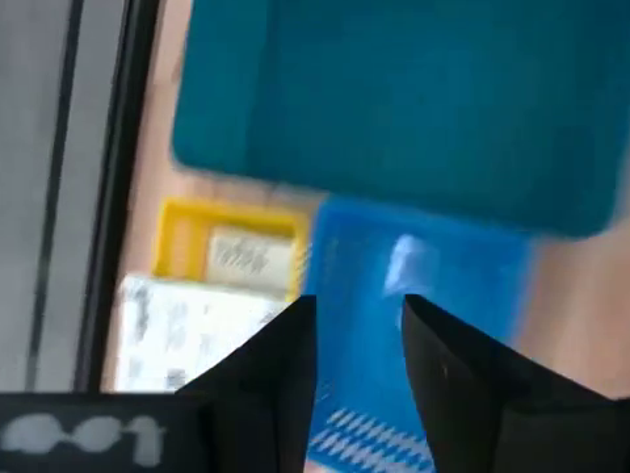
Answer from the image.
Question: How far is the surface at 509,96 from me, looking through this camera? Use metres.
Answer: ~0.252 m

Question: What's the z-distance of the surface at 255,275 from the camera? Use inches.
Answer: ~12.1 in

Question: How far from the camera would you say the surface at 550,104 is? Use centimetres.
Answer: ~24.3 cm

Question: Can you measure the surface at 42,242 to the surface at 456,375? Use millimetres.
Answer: ~2174 mm

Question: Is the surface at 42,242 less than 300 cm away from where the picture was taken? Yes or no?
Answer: Yes

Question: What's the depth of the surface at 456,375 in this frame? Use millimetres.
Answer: ~72 mm

